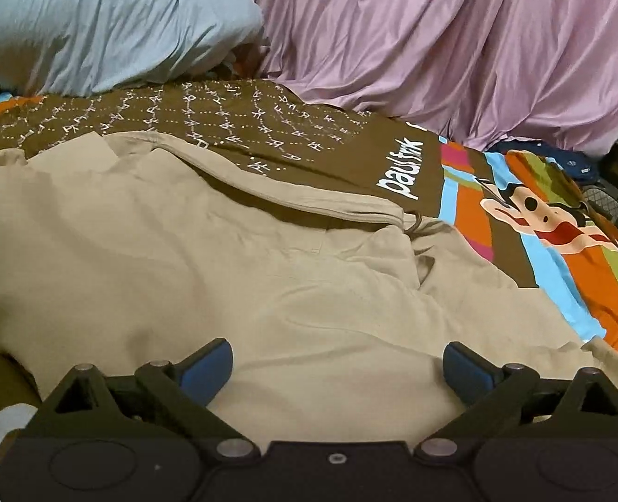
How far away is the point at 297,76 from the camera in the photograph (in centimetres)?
116.0

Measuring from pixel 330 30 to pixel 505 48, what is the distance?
0.657 meters

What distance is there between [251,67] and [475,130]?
937 millimetres

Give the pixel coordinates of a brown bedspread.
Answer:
(288,138)

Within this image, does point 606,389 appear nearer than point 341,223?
Yes

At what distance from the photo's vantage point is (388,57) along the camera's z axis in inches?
38.00

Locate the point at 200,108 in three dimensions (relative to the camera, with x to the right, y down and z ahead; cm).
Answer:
(-22.6, -29.2, 65.2)

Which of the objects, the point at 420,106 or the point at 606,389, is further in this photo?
the point at 420,106

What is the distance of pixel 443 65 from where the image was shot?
1067 millimetres

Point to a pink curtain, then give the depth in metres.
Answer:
(473, 36), 0.959 metres

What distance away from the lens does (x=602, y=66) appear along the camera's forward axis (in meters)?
0.892

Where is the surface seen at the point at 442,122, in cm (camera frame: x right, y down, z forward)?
(48.4, -48.1, 116.2)

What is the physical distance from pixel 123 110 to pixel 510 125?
1.249 metres

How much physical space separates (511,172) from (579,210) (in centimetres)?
26.7

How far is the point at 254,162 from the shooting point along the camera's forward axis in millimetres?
462

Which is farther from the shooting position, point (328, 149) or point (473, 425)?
point (328, 149)

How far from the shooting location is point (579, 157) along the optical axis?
1.000m

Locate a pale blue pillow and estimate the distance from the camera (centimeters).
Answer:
(90, 16), 53.6 centimeters

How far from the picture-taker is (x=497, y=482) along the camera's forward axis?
0.131 feet

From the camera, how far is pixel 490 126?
3.646ft

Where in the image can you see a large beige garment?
(221, 269)
